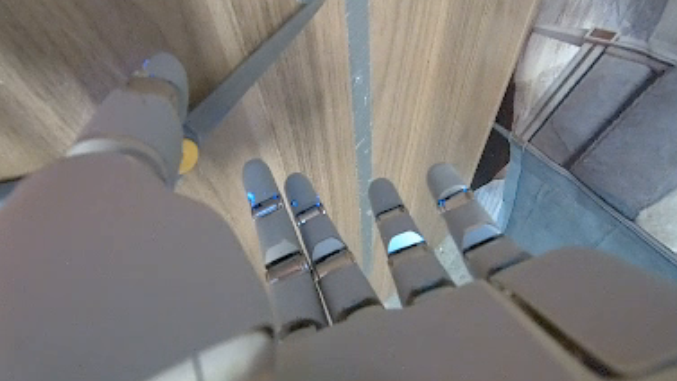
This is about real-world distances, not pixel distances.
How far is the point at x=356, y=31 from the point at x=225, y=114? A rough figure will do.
About 10 centimetres.
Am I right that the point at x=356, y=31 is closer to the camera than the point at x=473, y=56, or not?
Yes.
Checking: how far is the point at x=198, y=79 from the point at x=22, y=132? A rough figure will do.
About 7 centimetres.
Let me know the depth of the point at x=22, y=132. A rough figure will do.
About 13 centimetres.
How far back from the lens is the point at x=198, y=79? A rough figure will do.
About 17 centimetres.
